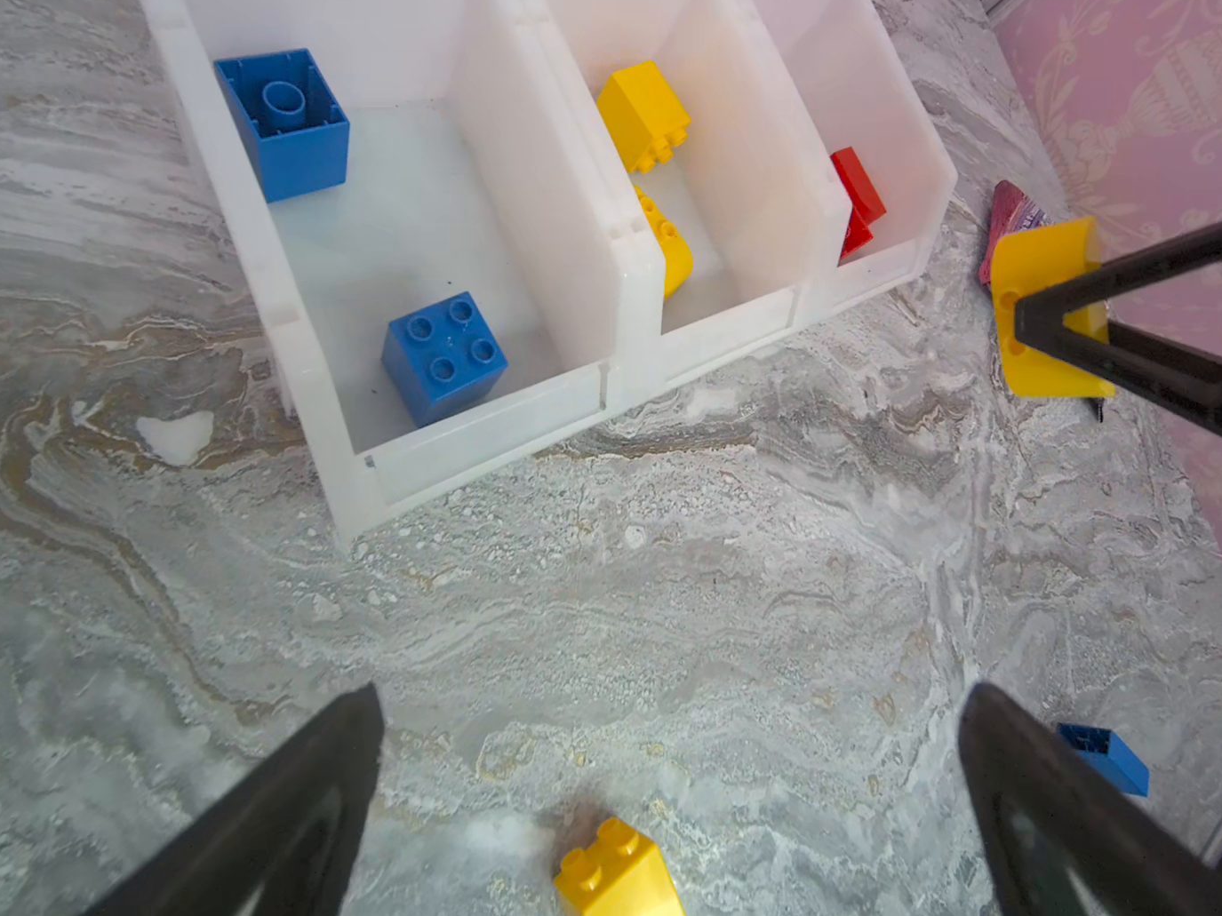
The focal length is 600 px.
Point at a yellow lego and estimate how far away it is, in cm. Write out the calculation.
Pixel: (615, 880)
Edges: (561, 868), (666, 868)
Apparent size = 666 - 561 = 105 px
Physical size ≈ 3.9 cm
Depth = focal length · physical size / apparent size = 600 · 3.9 / 105 = 22.3 cm
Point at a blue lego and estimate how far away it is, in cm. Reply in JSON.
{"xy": [295, 129], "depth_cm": 22.5}
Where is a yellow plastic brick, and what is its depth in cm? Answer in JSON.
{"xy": [1042, 258], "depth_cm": 22.7}
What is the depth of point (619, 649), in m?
0.260
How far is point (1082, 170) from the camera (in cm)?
65.7
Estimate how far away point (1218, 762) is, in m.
0.448
